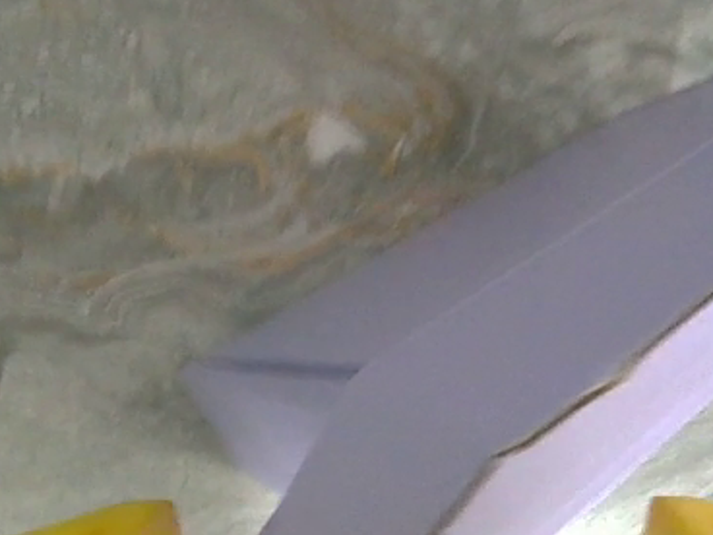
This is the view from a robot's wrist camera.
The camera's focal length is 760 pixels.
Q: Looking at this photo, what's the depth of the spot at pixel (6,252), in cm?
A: ~22.8 centimeters
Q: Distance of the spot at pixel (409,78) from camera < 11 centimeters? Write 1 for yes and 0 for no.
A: 0
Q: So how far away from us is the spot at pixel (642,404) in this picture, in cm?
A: ~13.0 centimeters
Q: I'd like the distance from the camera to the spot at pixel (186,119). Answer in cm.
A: ~25.1 centimeters
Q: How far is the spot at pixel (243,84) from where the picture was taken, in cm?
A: ~25.9 centimeters
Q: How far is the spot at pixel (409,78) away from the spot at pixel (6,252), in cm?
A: ~14.9 centimeters
